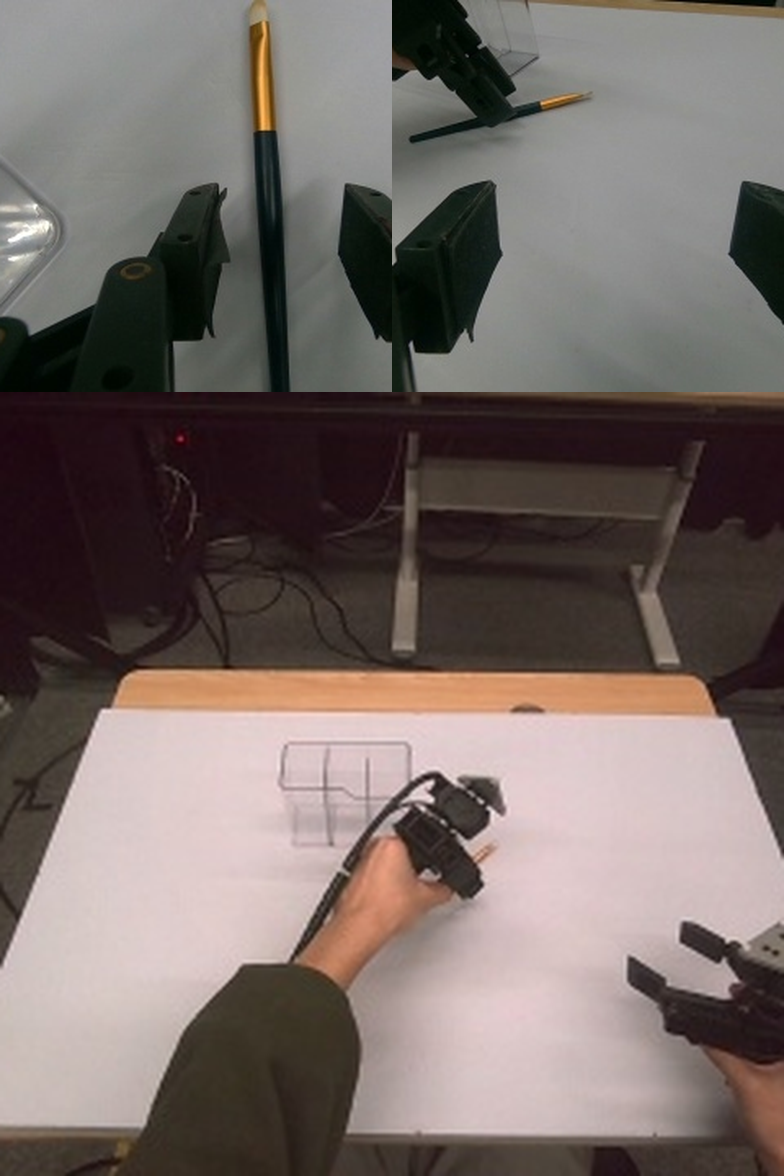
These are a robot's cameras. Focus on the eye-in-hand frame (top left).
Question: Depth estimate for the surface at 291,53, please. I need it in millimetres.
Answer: about 118 mm

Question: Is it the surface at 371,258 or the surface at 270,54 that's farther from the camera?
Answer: the surface at 270,54

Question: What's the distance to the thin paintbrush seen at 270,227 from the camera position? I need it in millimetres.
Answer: about 110 mm

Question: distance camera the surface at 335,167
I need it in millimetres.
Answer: about 114 mm

